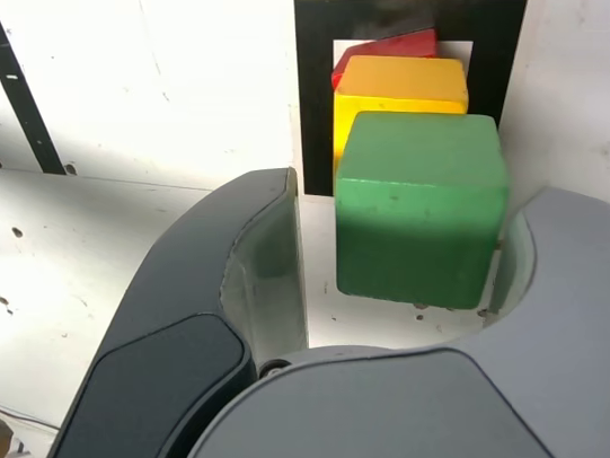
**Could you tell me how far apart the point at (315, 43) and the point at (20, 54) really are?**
17.5 centimetres

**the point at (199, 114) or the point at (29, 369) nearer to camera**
the point at (199, 114)

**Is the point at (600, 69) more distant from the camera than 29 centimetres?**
no

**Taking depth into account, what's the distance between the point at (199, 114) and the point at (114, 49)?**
5.6 centimetres

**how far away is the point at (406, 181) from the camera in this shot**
10.1 centimetres

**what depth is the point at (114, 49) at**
22.9 centimetres

